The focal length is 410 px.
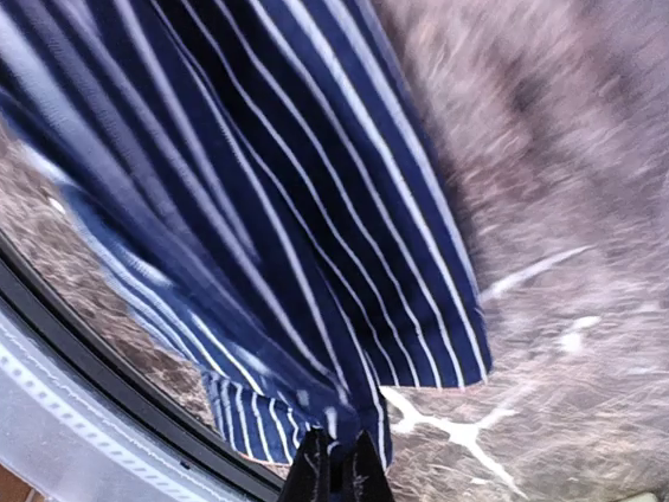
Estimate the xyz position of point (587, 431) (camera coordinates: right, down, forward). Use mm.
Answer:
(121, 85, 153)

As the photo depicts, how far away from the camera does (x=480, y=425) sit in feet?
0.51

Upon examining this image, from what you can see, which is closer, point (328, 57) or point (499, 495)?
point (328, 57)

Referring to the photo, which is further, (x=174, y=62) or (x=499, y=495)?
(x=499, y=495)

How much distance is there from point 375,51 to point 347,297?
6.4 centimetres

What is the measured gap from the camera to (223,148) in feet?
0.28

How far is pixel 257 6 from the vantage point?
0.243 feet

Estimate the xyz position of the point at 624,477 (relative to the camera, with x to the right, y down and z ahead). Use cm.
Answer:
(18.3, 14.1, 18.2)

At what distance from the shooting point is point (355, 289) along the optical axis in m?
0.11

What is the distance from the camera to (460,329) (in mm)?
116

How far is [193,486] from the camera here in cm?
23.4

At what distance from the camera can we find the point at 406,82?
0.282ft

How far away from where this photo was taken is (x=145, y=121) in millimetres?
81

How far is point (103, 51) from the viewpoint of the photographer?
0.07 m

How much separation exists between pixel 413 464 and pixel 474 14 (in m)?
0.19

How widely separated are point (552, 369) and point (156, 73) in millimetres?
155

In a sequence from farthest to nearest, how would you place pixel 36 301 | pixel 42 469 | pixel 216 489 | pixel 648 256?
1. pixel 42 469
2. pixel 216 489
3. pixel 36 301
4. pixel 648 256

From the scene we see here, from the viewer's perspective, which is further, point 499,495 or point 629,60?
point 499,495

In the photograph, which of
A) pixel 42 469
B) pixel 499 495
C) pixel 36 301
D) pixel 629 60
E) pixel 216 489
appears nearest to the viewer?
pixel 629 60

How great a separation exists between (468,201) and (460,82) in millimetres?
31

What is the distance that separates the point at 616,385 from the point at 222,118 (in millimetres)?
172

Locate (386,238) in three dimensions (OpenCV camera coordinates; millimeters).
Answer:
(13, -3, 100)
